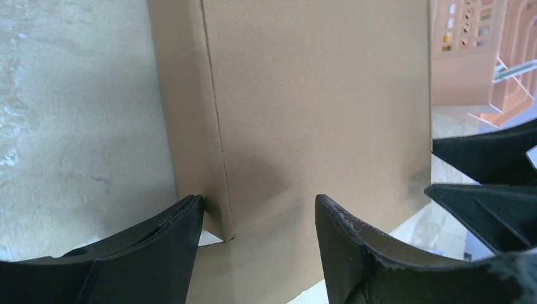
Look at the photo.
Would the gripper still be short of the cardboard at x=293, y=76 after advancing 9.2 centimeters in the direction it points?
No.
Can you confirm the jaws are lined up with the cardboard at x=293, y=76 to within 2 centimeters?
No.
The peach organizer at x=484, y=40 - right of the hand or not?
Yes.
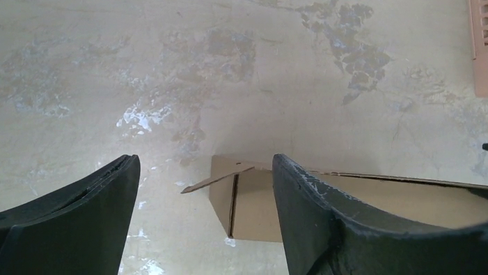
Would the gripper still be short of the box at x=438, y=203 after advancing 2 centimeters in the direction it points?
Yes.
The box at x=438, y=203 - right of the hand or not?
Yes.
